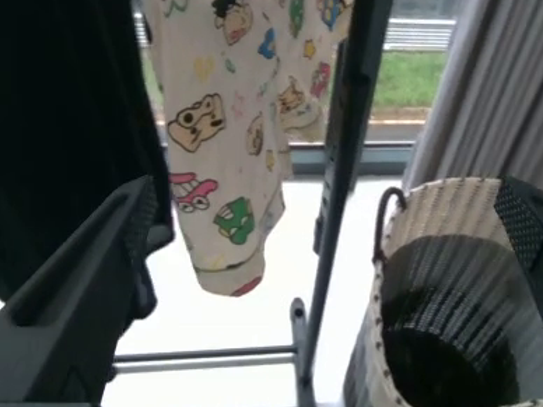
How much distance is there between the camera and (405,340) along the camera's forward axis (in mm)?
1134

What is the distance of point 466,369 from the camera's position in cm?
109.7

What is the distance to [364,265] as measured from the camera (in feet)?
4.45

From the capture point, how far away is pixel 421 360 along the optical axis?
111.6 centimetres

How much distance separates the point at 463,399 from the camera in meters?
1.07

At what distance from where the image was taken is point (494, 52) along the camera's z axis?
89.4 centimetres

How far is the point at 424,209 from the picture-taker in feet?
2.77

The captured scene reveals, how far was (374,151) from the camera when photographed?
1585 mm
